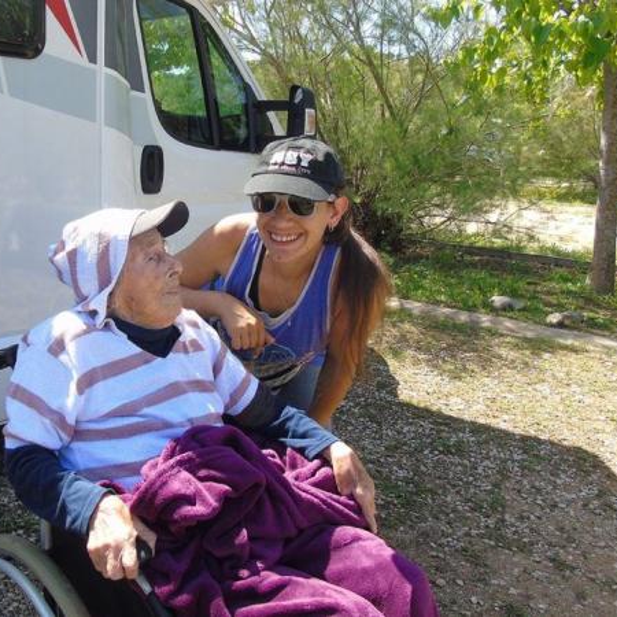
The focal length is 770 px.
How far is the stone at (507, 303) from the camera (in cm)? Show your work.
Edge pixels: (489, 300), (526, 305)
Real size ~ 34.1 cm
Size in the image = sqrt((526 - 489)**2 + (305 - 300)**2) = 37 px
Distance = focal length * real size / size in the image = 770 * 34.1 / 37 = 709.6 cm
